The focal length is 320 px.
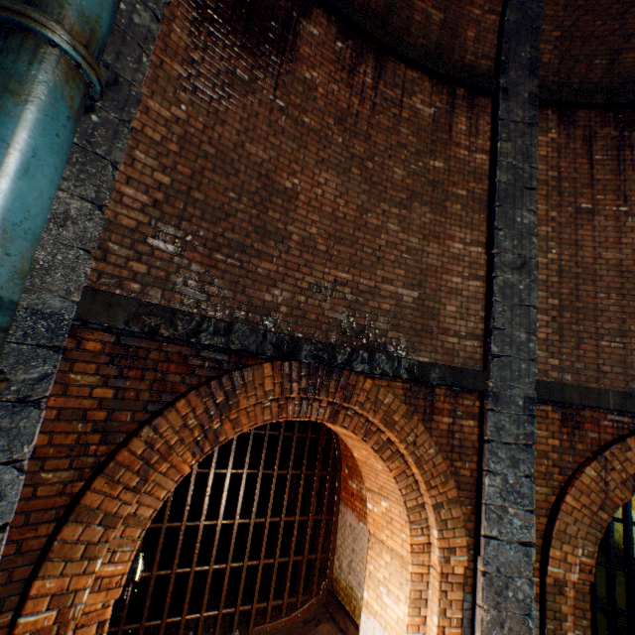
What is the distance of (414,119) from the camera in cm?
504

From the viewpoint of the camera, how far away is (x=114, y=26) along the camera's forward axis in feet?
8.63

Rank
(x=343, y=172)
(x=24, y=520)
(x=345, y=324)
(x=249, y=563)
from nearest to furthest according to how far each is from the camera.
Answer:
(x=24, y=520) → (x=345, y=324) → (x=343, y=172) → (x=249, y=563)

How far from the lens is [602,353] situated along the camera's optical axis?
4609mm

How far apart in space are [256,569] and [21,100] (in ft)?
23.7

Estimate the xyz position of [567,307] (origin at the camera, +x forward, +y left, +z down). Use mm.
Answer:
(4785, -3761, -157)

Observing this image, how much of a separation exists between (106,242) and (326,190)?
2681 mm

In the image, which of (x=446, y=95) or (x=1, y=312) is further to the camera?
(x=446, y=95)

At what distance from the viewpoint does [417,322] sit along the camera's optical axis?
450 centimetres

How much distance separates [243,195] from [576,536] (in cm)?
590

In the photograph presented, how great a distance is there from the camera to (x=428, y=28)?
17.6ft

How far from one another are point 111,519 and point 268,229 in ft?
10.2

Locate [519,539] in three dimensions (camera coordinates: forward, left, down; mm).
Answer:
(3992, -2539, 2788)

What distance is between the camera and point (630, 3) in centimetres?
551

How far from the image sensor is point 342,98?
4.54 metres

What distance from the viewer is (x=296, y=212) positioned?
3.97m

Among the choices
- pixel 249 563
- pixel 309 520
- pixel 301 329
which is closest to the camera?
pixel 301 329

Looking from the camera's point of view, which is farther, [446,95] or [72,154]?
[446,95]

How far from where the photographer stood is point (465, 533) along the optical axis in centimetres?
398

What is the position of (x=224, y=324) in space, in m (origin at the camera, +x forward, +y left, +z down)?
(3.24, 0.95, 0.08)

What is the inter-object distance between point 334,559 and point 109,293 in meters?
6.68

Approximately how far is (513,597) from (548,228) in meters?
5.14
